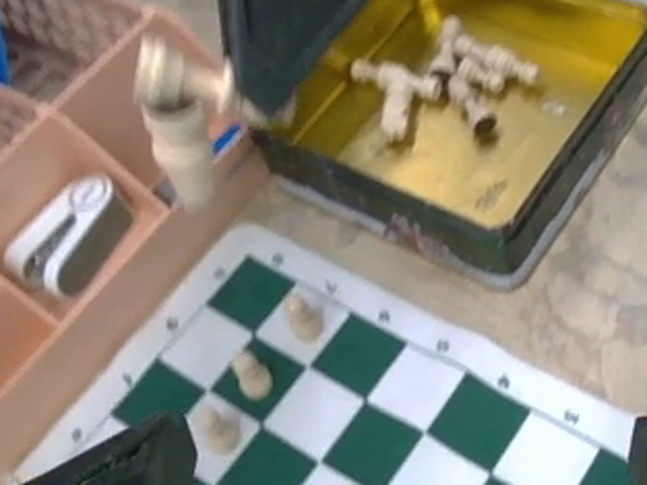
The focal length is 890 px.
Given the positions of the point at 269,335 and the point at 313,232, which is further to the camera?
the point at 313,232

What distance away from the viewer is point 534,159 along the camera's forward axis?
0.49 m

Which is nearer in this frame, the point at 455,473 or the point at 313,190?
the point at 455,473

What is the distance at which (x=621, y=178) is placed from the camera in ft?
1.55

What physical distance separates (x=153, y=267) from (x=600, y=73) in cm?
27.7

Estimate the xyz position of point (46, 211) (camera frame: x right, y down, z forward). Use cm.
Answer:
(-14.0, -1.5, 49.0)

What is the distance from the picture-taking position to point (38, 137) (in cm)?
47.7

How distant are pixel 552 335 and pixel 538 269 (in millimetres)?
40

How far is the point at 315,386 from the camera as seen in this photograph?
444 mm

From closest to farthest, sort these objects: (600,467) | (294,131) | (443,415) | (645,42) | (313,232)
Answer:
(600,467), (443,415), (645,42), (313,232), (294,131)

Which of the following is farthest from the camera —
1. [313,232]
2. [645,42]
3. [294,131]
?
[294,131]

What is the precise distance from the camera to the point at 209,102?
24.8 centimetres

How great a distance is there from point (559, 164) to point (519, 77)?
0.345 ft

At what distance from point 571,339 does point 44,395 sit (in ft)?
0.86

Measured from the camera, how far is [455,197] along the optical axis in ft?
1.61

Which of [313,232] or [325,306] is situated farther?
[313,232]

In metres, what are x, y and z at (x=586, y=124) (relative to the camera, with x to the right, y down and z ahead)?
(0.133, -0.060, 0.436)

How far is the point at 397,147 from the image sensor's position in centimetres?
52.0

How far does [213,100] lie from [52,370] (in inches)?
10.12

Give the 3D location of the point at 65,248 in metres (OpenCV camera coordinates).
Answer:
(-0.126, 0.004, 0.468)

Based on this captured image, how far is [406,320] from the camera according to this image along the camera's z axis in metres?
0.45

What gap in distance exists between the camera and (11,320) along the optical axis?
465mm

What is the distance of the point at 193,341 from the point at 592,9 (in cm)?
28.6
